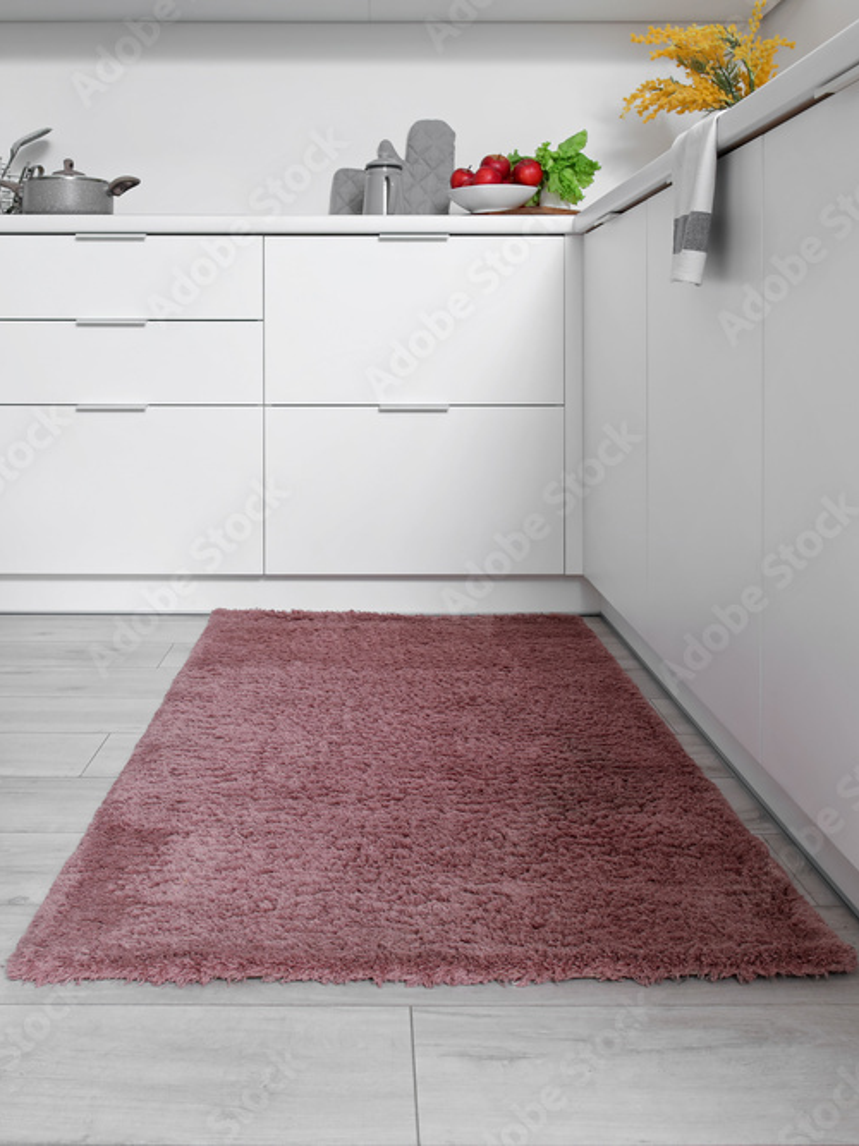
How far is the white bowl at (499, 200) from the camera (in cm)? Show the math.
Opposite edges: (449, 195), (538, 190)
Actual span ≈ 22.3 cm
Span in pixels = √((538 − 449)² + (195 − 190)²) = 89 px
Focal length ≈ 1290 px
Depth = focal length × actual span ÷ span in pixels = 1290 × 22.3 ÷ 89 = 323.2 cm
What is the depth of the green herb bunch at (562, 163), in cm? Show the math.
Opposite edges: (560, 143), (579, 202)
Actual span ≈ 16.2 cm
Span in pixels = √((579 − 560)² + (202 − 143)²) = 62 px
Depth = focal length × actual span ÷ span in pixels = 1290 × 16.2 ÷ 62 = 337.1 cm
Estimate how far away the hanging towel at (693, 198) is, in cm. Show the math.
Opposite edges: (704, 117), (689, 284)
Actual span ≈ 22.6 cm
Span in pixels = √((704 − 689)² + (284 − 117)²) = 168 px
Depth = focal length × actual span ÷ span in pixels = 1290 × 22.6 ÷ 168 = 173.5 cm
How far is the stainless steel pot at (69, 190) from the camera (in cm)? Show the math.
Opposite edges: (0, 181), (139, 183)
Actual span ≈ 34.9 cm
Span in pixels = √((139 − 0)² + (183 − 181)²) = 139 px
Depth = focal length × actual span ÷ span in pixels = 1290 × 34.9 ÷ 139 = 323.9 cm
